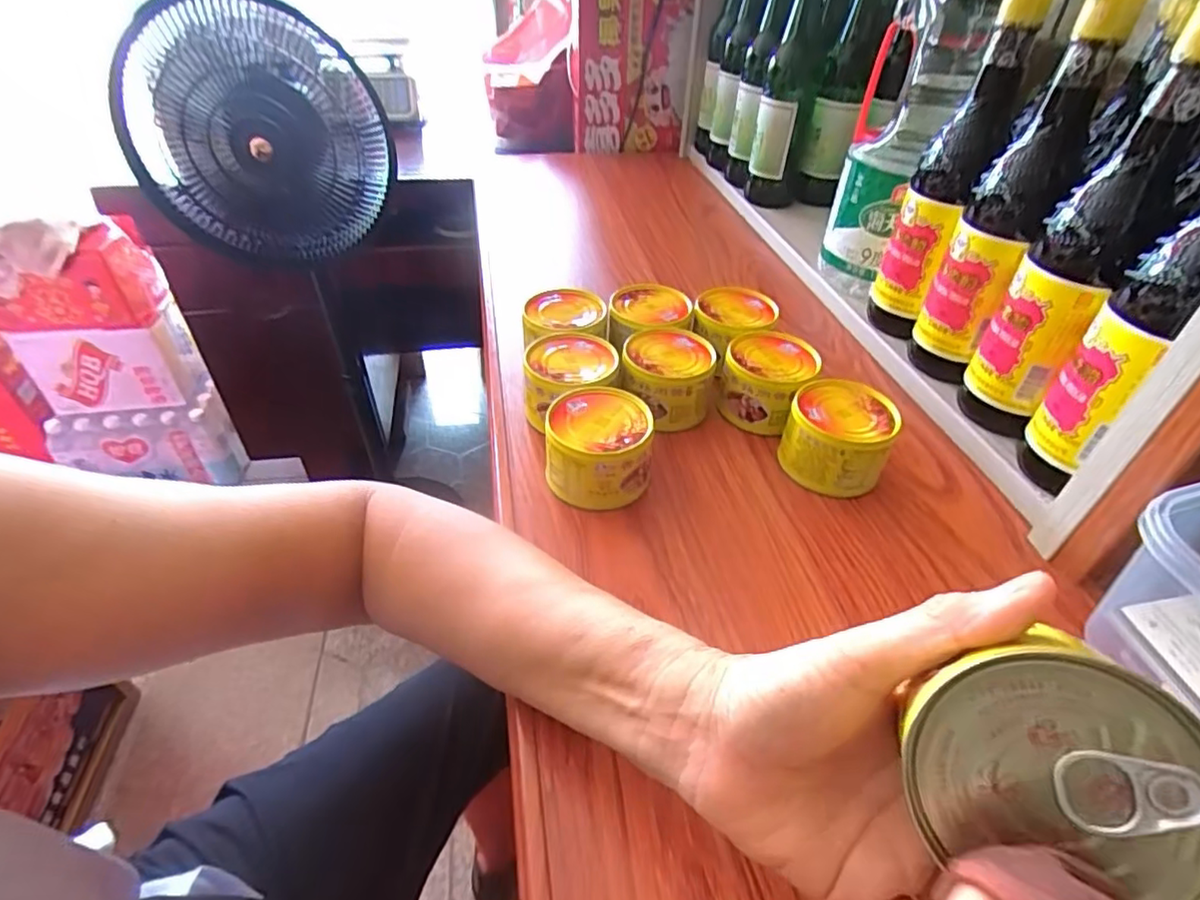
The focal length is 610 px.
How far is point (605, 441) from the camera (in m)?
0.38
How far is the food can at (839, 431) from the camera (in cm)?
42.6
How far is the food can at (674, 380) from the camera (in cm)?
47.4
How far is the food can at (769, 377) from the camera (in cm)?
48.6
